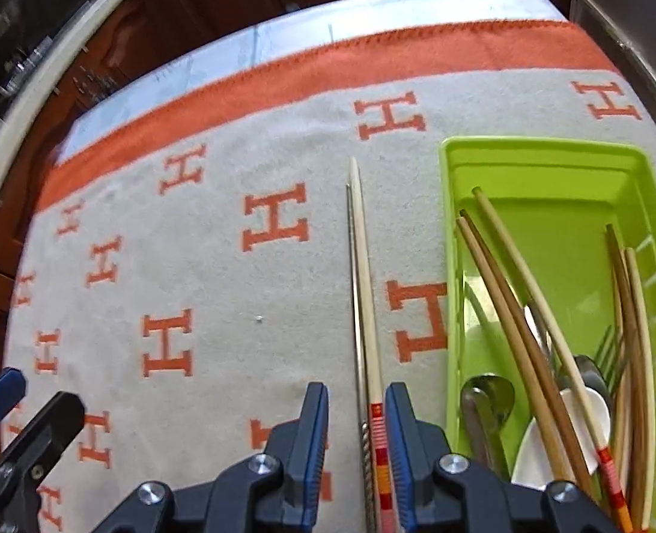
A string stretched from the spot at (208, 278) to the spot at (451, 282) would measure 6 in.
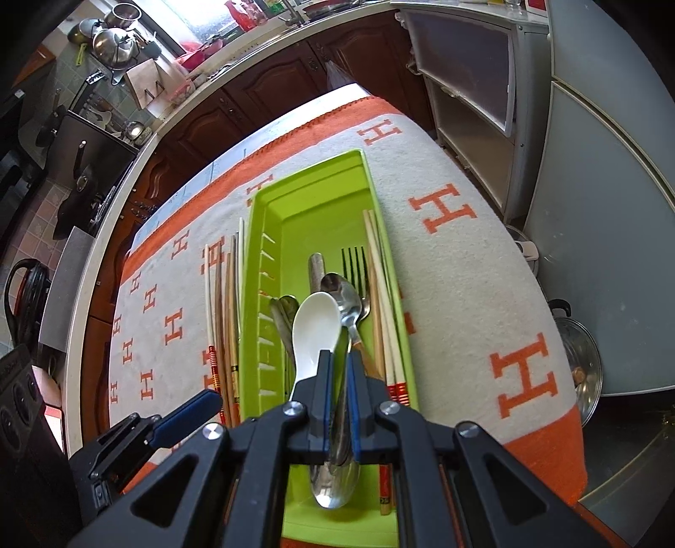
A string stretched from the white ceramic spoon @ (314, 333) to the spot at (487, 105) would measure 28 in.
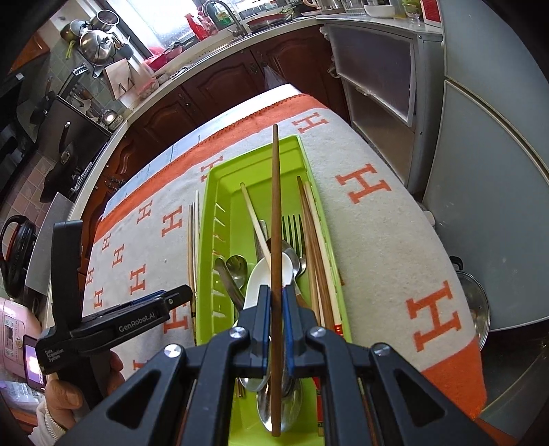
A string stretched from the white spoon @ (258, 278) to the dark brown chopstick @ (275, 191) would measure 3 in.
